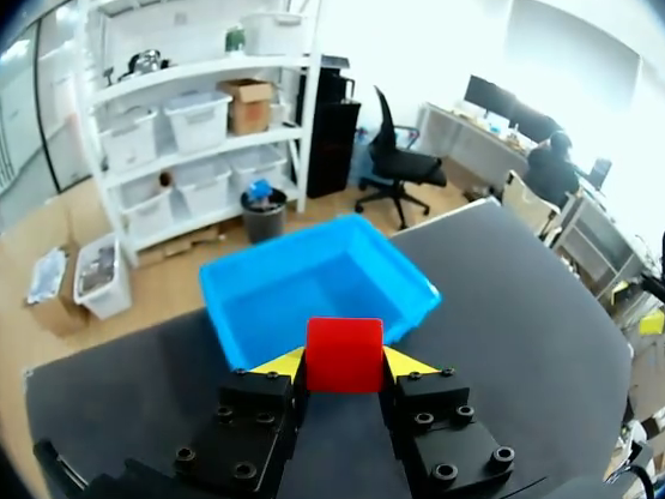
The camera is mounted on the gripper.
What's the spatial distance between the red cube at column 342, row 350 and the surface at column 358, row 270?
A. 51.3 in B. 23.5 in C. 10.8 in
C. 10.8 in
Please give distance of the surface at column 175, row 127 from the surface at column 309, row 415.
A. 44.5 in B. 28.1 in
A. 44.5 in
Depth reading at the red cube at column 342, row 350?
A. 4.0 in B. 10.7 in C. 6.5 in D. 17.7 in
A. 4.0 in
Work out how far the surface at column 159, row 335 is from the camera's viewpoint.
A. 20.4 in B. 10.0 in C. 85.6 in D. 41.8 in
B. 10.0 in
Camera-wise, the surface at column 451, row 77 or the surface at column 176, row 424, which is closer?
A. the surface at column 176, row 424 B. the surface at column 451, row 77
A. the surface at column 176, row 424
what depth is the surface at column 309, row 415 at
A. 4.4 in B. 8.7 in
B. 8.7 in
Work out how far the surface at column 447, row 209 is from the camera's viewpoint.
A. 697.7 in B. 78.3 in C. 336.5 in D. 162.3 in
B. 78.3 in
